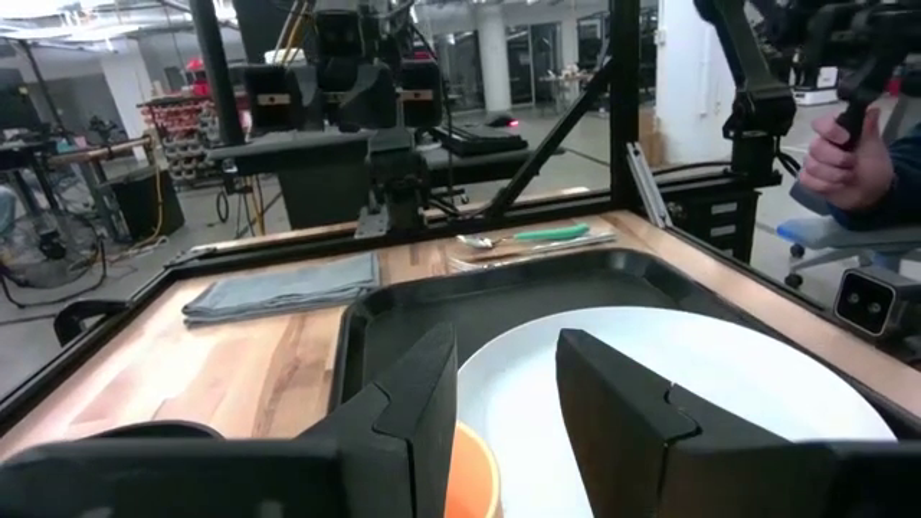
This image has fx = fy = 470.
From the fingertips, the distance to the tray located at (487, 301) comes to 0.430 metres.
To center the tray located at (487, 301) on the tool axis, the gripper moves 0.014 metres to the right and 0.169 metres down.
